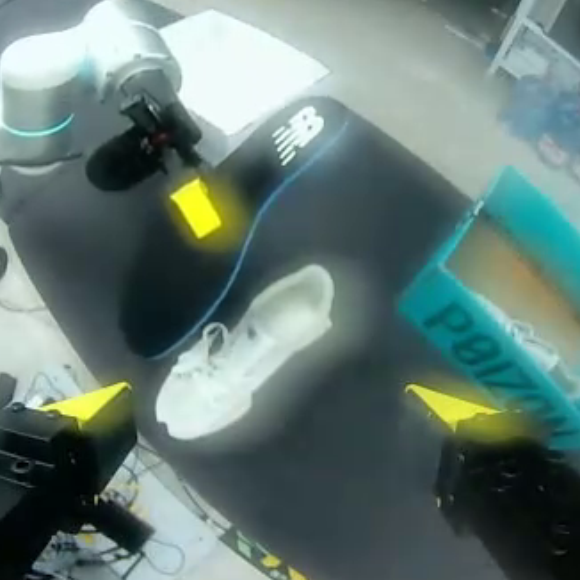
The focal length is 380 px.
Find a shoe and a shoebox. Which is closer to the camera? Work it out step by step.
Shoe: at (210, 385), depth ≈ 42.0 cm
Shoebox: at (516, 255), depth ≈ 62.5 cm
Comparison: 42.0 < 62.5
Answer: shoe
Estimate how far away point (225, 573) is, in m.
0.902
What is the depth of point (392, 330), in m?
0.555
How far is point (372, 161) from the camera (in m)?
0.703
